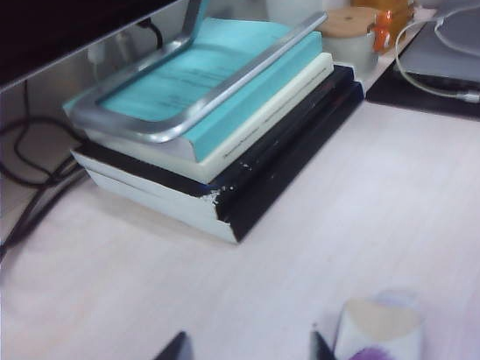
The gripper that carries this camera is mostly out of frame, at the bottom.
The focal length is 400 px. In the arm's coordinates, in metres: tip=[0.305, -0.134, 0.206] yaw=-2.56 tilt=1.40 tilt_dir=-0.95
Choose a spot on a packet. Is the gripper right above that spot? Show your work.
Packet: at (381, 347)
Where the gripper would land: below the picture
Offset right in the picture ≈ 0.037 m
Offset up in the picture ≈ 0.081 m
Picture right, in the arm's axes = (cos(yaw), sin(yaw)) = (cos(-2.56), sin(-2.56)) = (-0.836, -0.549)
Picture up, in the arm's axes = (-sin(yaw), cos(yaw)) = (0.549, -0.836)
Move = offset right × picture right + offset up × picture up = 0.037 × (-0.836, -0.549) + 0.081 × (0.549, -0.836) = (0.014, -0.088) m
New position = tip + move = (0.305, -0.134) + (0.014, -0.088) = (0.319, -0.222) m
Length of the move = √(0.014² + (-0.088)²) = 0.089 m
Lined up (within 0.02 m)? 0.089 ≥ 0.02, so no
